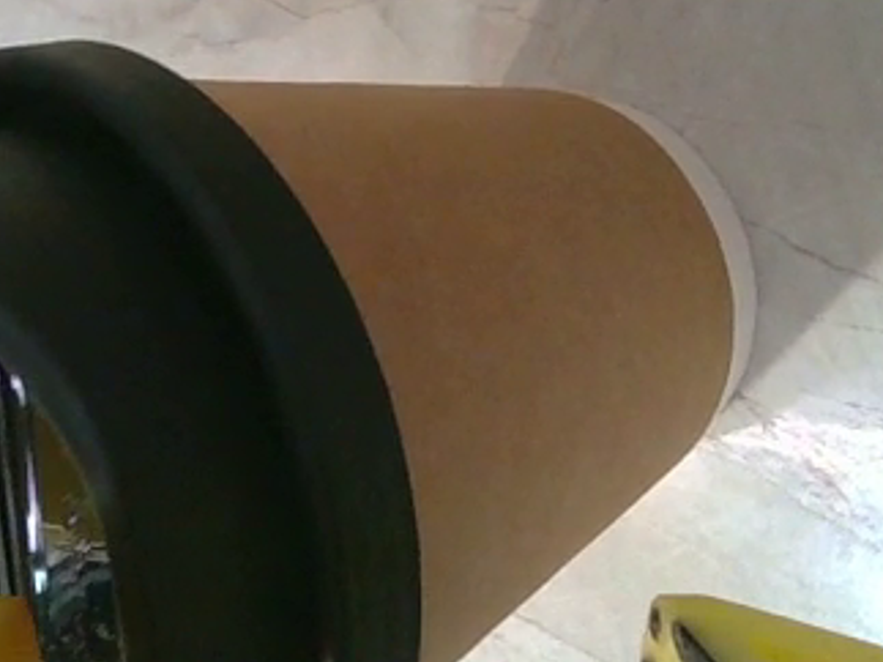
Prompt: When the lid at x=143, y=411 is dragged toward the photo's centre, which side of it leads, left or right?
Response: Right.

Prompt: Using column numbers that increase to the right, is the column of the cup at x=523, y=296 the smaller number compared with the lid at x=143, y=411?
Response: No.

